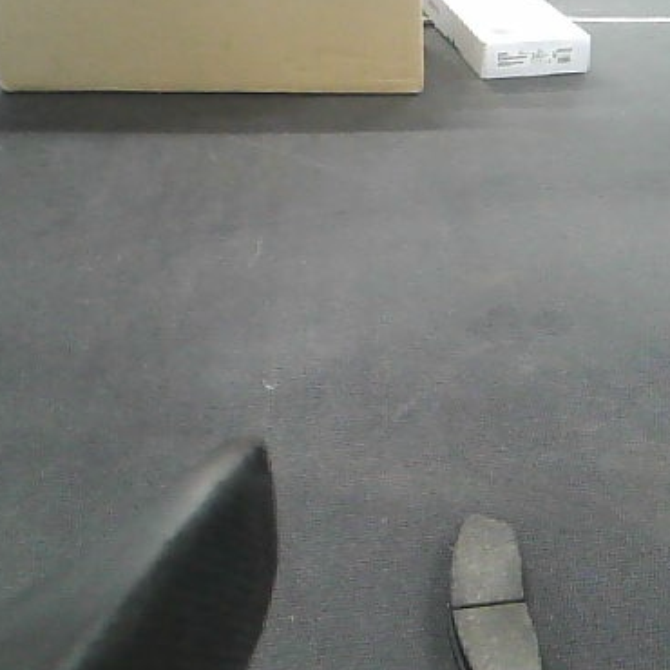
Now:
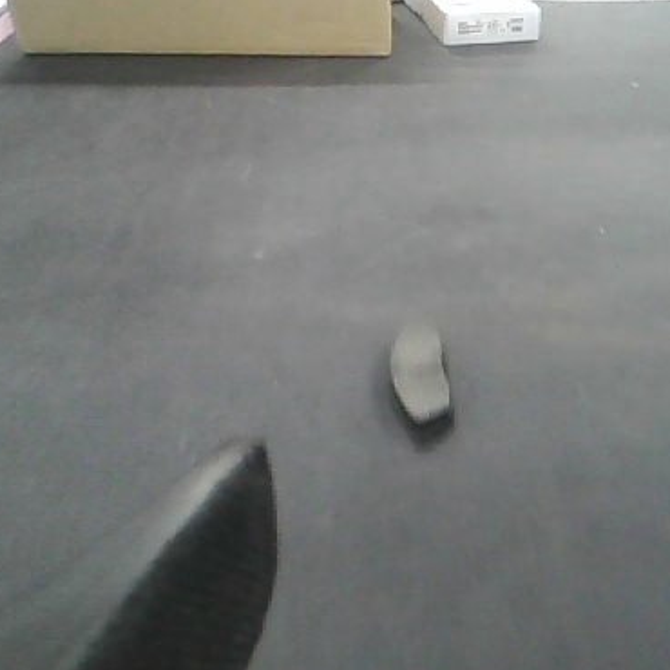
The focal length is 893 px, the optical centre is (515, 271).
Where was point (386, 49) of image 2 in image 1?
[418, 86]
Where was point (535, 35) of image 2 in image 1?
[584, 66]
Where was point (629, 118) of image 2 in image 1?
out of view
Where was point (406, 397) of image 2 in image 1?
[478, 657]
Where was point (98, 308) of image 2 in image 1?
[58, 478]
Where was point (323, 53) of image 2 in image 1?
[345, 90]
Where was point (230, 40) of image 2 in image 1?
[239, 76]
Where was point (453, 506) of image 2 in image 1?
out of view
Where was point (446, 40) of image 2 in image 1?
[484, 73]
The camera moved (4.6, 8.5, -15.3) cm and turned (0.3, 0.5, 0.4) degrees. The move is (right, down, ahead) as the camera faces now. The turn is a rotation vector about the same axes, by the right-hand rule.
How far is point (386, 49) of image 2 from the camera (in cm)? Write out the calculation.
In image 1: (418, 86)
Lens distortion: small
With the camera's turn undone = (418, 86) rotated by (-0.3, -0.5, -0.4) degrees = (409, 91)
Disparity in y = 91 - 49 = 42 px
Pixels from centre = 91 - 271 = -180 px
Depth = (focal length * move down - pixels from centre * move ahead) / disparity = (893 * 8.5 - (-180) * (-15.3)) / 42 = (7590.5 - 2754) / 42 = 4836.5 / 42 = 115.2 cm
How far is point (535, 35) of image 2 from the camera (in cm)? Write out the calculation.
In image 1: (584, 66)
Lens distortion: small
With the camera's turn undone = (584, 66) rotated by (-0.3, -0.5, -0.4) degrees = (575, 71)
Disparity in x = 575 - 535 = 40 px
Pixels from centre = 575 - 515 = 60 px
Depth = (focal length * move right - pixels from centre * move ahead) / disparity = (893 * 4.6 - 60 * (-15.3)) / 40 = (4107.8 - (-918)) / 40 = 5025.8 / 40 = 125.6 cm
